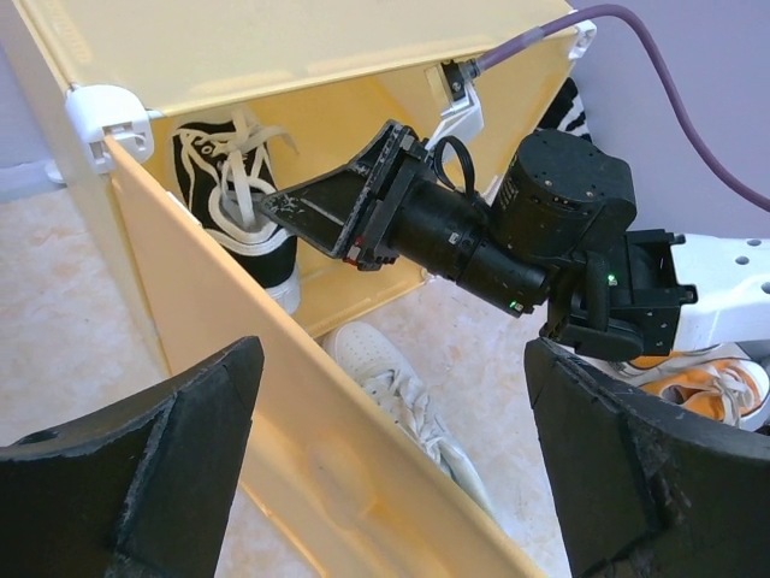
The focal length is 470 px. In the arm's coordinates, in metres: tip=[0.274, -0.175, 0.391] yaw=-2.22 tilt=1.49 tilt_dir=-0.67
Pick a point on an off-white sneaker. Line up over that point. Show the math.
Off-white sneaker: pixel (356, 346)
Where the gripper would land: (311, 530)
Offset right in the image ≈ 0.026 m
Offset up in the image ≈ 0.169 m
Image right, in the arm's axes = (cos(yaw), sin(yaw)) = (cos(-2.22), sin(-2.22)) = (-0.605, -0.797)
Image up, in the arm's axes = (-sin(yaw), cos(yaw)) = (0.797, -0.605)
Move = offset right × image right + offset up × image up = 0.026 × (-0.605, -0.797) + 0.169 × (0.797, -0.605) = (0.119, -0.123) m
Target = tip + move = (0.274, -0.175) + (0.119, -0.123) = (0.393, -0.298) m
Distance to move = √(0.119² + (-0.123)²) = 0.171 m
Lined up to begin with (within 0.02 m)? 0.171 ≥ 0.02, so no
